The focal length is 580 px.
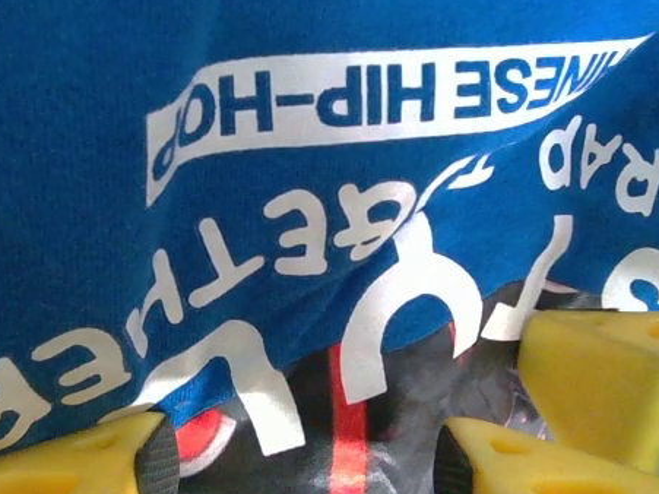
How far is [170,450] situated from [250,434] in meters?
0.016

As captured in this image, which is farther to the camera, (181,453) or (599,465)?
(181,453)

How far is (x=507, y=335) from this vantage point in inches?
4.83

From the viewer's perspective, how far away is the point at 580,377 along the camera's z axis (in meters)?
0.107

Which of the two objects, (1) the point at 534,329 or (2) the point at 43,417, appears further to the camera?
(1) the point at 534,329

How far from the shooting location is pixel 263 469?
109 millimetres

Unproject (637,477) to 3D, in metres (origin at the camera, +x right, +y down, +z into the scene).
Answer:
(0.038, 0.028, 0.073)

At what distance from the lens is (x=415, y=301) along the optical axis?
4.19 inches

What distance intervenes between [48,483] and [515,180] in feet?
0.295

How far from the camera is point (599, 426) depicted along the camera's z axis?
0.334ft

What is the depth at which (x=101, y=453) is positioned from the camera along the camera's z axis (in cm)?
7.5

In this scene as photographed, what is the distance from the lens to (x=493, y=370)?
0.407ft

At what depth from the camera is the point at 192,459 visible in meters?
0.099

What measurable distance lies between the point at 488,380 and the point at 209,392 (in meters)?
0.062

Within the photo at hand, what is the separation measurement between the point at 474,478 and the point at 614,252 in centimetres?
7.0

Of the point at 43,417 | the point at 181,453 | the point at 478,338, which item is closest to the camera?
the point at 43,417

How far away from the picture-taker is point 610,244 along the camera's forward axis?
0.409 ft

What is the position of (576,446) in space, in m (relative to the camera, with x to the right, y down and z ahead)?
(0.045, 0.036, 0.108)

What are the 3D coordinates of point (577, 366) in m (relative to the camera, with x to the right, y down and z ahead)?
(0.045, 0.022, 0.107)

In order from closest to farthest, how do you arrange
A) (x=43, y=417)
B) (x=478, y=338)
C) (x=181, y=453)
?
(x=43, y=417) → (x=181, y=453) → (x=478, y=338)

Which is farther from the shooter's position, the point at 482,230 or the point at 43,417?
the point at 482,230

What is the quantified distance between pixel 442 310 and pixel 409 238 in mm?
17

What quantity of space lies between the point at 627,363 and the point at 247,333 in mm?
62
